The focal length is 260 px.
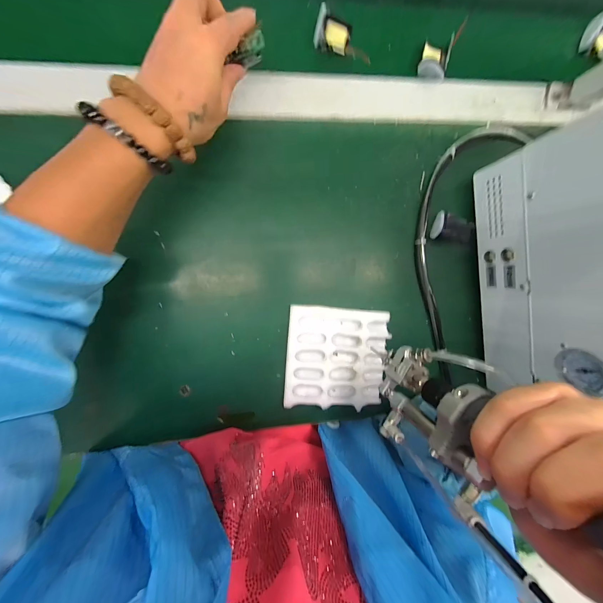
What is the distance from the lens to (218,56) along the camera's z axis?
21.0cm

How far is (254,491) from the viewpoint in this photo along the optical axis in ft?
0.84

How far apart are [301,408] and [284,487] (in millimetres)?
98

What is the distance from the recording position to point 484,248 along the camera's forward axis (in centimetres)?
34.0

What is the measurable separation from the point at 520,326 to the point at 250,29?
16.61 inches

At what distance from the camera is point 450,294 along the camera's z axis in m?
0.38

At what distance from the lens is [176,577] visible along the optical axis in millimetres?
146

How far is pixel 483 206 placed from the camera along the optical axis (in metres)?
0.33

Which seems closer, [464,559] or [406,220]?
[464,559]

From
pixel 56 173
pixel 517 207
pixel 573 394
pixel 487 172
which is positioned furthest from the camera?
pixel 487 172

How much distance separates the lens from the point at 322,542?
0.22 metres

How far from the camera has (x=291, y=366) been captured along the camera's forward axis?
33.0cm

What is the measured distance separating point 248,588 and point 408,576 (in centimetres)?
11.3

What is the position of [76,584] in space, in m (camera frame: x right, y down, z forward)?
(-0.125, 0.157, 0.143)

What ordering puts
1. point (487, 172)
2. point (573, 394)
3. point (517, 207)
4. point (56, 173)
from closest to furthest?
point (573, 394) → point (56, 173) → point (517, 207) → point (487, 172)

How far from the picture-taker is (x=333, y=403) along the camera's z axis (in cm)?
33.6

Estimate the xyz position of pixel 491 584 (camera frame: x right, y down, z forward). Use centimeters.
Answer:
(14.2, 21.2, 19.2)

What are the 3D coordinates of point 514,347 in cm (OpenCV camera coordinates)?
(26.2, 5.7, 31.6)

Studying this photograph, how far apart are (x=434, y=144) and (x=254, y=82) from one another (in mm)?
242

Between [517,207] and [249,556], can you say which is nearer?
[249,556]

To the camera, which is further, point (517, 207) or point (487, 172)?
point (487, 172)

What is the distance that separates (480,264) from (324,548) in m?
0.37

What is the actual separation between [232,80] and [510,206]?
332mm
